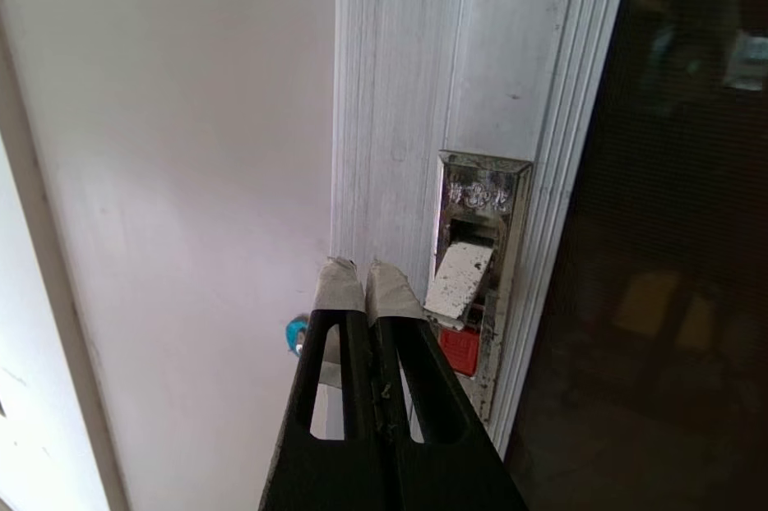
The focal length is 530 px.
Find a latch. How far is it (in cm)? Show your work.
Pixel: (474, 284)
Edge pixels: (439, 320), (473, 244)
Apparent size = sqrt((473 - 439)^2 + (320 - 244)^2) = 83 px
Actual size: about 2.8 cm
Distance from the camera = focal length * actual size / apparent size = 530 * 2.8 / 83 = 17.9 cm
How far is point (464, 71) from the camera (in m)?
0.164
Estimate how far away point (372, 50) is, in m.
0.178
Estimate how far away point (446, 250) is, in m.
0.178
